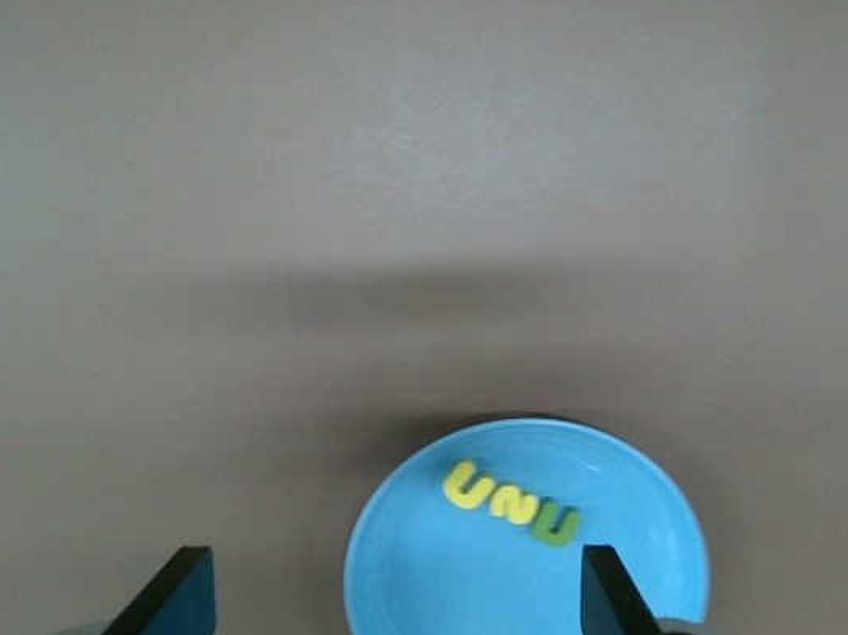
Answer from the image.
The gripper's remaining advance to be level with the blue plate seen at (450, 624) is 187 millimetres.
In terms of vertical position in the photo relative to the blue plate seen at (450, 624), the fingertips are further up.
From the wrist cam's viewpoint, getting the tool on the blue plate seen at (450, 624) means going down.
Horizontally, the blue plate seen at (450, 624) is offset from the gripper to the right.
